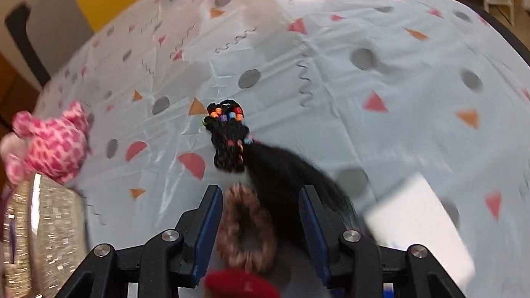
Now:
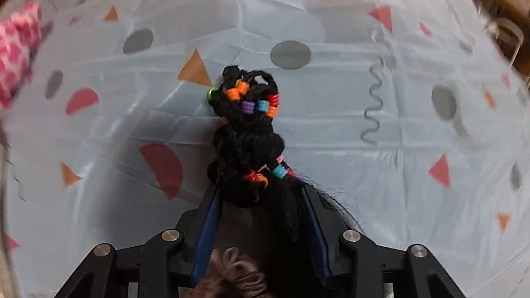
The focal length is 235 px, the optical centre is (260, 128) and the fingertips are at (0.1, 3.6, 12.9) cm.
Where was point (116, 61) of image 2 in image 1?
[150, 121]
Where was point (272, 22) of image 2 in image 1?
[234, 64]
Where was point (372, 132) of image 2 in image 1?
[309, 99]
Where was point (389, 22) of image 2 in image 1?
[303, 28]
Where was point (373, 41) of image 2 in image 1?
[296, 46]
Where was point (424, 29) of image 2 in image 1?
[335, 17]
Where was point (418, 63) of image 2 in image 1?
[331, 43]
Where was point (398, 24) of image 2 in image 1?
[311, 26]
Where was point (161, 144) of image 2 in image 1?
[189, 152]
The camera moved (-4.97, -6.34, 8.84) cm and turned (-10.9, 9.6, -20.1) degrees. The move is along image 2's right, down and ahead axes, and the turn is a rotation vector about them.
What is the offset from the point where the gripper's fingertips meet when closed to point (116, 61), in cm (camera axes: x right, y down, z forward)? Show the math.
Same point in image 1: (150, 121)
Lens distortion: too large to triangulate
Depth ≈ 16.6 cm
Right of the camera ≈ -12.2 cm
Down from the camera ≈ -5.7 cm
Offset = (right, down, depth) − fingertips = (-12.2, -5.7, 16.6) − (0.1, 3.6, 12.9) = (-12.3, -9.3, 3.7) cm
Would the fingertips close on that exact spot? no
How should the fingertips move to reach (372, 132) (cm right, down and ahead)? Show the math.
Same point in image 1: (309, 99)
Lens distortion: too large to triangulate
Depth ≈ 14.4 cm
Right of the camera ≈ 7.5 cm
Down from the camera ≈ 0.2 cm
Offset = (right, down, depth) − fingertips = (7.5, 0.2, 14.4) − (0.1, 3.6, 12.9) = (7.4, -3.4, 1.5) cm
Would the fingertips close on that exact spot? no
